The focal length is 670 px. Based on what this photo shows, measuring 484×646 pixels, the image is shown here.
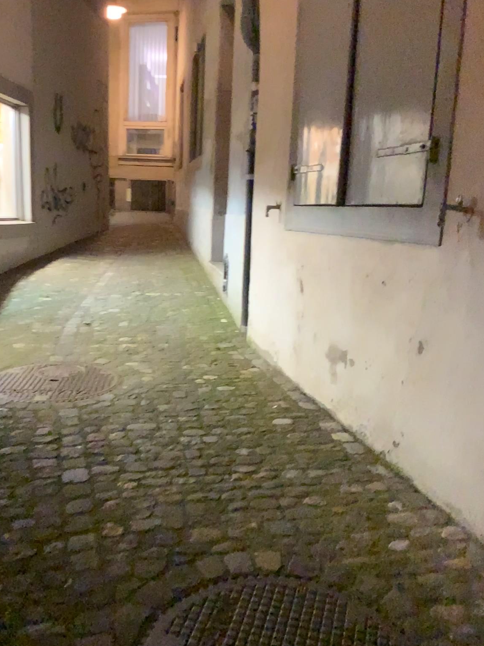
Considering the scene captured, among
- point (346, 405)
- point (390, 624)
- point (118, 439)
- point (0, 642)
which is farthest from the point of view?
point (346, 405)

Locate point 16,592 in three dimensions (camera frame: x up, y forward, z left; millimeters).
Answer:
(-756, 1843, 633)

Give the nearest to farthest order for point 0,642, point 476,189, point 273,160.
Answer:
1. point 0,642
2. point 476,189
3. point 273,160

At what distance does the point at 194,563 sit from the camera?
200 cm

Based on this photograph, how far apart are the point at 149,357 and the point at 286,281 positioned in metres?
0.94

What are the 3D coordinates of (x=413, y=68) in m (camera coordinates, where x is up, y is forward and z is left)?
(0.92, 2.50, -0.62)

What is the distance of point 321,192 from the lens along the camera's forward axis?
327 cm

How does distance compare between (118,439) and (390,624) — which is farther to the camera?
(118,439)

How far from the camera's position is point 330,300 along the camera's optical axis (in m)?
3.23

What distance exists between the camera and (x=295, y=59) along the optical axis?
3570 mm

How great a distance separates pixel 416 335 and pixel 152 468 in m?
1.12

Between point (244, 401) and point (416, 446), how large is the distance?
1033 mm

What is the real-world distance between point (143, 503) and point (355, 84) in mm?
1942

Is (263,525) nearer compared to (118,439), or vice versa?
(263,525)

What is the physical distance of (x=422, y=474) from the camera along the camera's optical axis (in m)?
2.53

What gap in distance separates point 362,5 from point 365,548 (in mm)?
2148

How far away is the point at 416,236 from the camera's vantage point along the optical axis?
8.14 feet

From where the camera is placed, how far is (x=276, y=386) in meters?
3.63

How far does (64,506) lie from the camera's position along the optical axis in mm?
2294

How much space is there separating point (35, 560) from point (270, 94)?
2.97 metres

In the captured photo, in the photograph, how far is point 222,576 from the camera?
76.8 inches

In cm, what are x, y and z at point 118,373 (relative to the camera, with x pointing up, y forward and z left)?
(-28, 369, 69)
